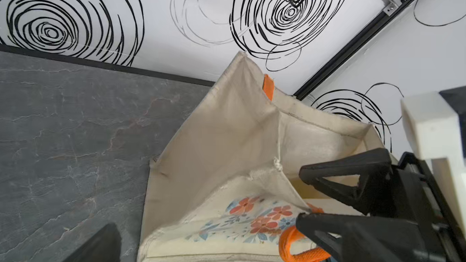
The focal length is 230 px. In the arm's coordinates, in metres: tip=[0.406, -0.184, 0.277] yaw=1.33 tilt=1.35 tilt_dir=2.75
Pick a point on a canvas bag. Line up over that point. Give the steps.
Canvas bag: pixel (226, 193)
Where the gripper would land: below the image
Gap right in the image ≈ 0.055 m
Gap up in the image ≈ 0.071 m
Image right, in the arm's axes = (cos(yaw), sin(yaw)) = (cos(1.33), sin(1.33)) = (0.238, 0.971)
Image up, in the arm's axes = (-sin(yaw), cos(yaw)) = (-0.971, 0.238)
Move = gap right * image right + gap up * image up = 0.055 * (0.238, 0.971) + 0.071 * (-0.971, 0.238) = (-0.056, 0.070) m
Goal = tip + move = (0.406, -0.184) + (-0.056, 0.070) = (0.350, -0.114) m
Distance to move = sqrt((-0.056)^2 + 0.070^2) = 0.090 m
Lined up before moving (within 0.02 m)? 0.090 >= 0.02, so no
